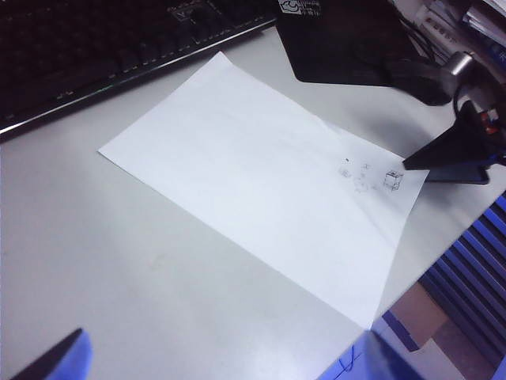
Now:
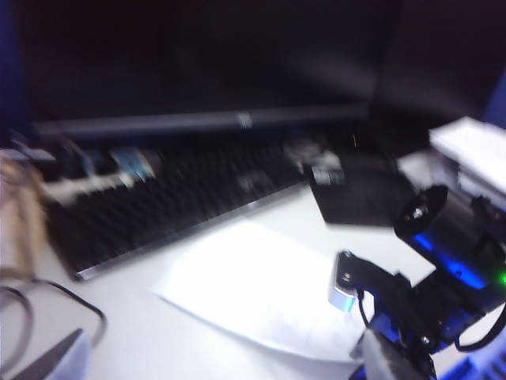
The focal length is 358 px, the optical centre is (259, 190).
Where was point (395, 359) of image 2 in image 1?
on the gripper
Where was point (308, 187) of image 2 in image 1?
[273, 28]
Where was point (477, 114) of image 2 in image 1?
out of view
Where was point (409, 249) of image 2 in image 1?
[398, 114]
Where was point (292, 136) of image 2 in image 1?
out of view
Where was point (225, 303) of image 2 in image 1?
[162, 202]
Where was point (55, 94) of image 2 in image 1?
out of view
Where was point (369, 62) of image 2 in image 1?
out of view
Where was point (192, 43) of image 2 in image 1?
out of view
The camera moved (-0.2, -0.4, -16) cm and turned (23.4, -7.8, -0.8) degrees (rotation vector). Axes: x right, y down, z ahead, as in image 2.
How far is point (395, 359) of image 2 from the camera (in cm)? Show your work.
In image 1: it moves with the camera, so can't triangulate
Estimated depth ≈ 9.6 cm
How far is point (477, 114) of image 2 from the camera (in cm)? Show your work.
In image 1: out of view, so can't triangulate
Estimated depth ≈ 91.9 cm
